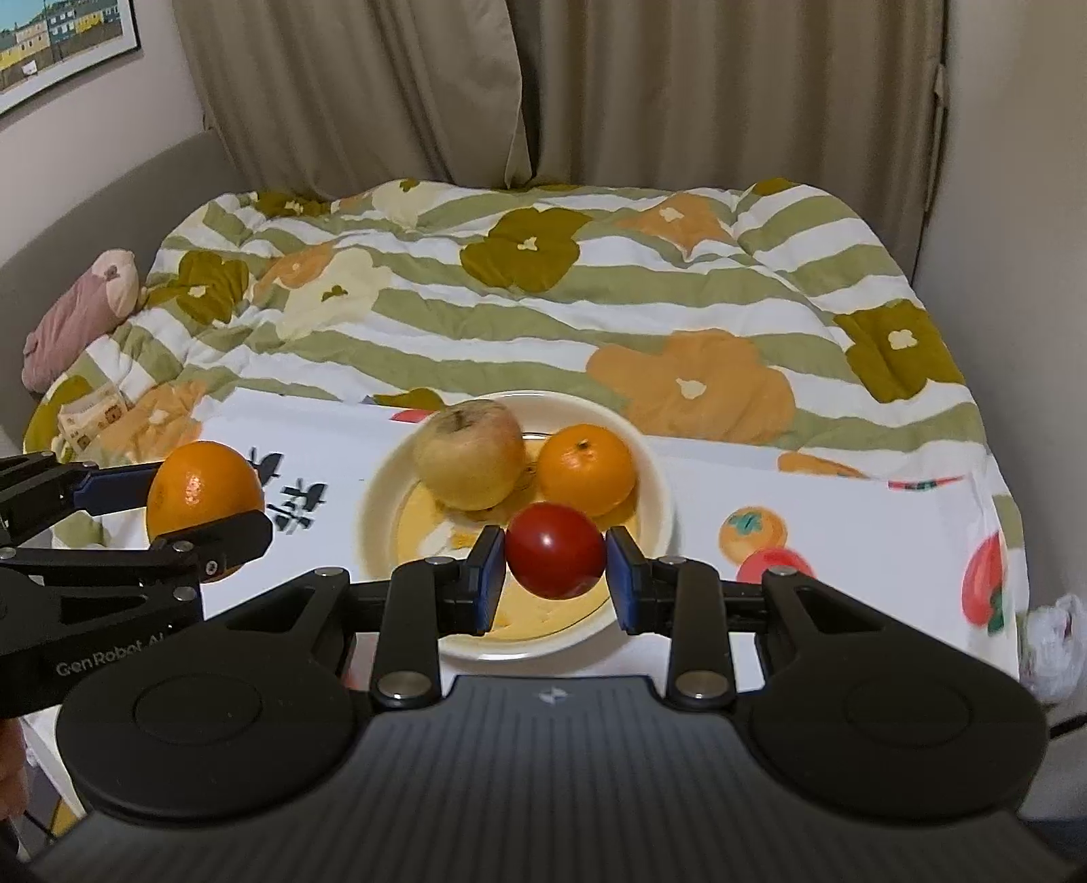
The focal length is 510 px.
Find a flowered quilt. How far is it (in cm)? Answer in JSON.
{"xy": [749, 317], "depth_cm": 71.5}
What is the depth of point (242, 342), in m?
0.893
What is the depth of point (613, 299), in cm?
79.4
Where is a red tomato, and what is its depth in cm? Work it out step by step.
Location: (556, 553)
Edges: (555, 504), (555, 599)
Apparent size = 599 - 504 = 95 px
Physical size ≈ 2.6 cm
Depth = focal length · physical size / apparent size = 510 · 2.6 / 95 = 14.0 cm
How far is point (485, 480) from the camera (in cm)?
30.3
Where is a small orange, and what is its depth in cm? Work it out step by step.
Location: (586, 470)
Edges: (540, 450), (634, 486)
Apparent size = √((634 - 540)² + (486 - 450)²) = 101 px
Physical size ≈ 6.2 cm
Depth = focal length · physical size / apparent size = 510 · 6.2 / 101 = 31.3 cm
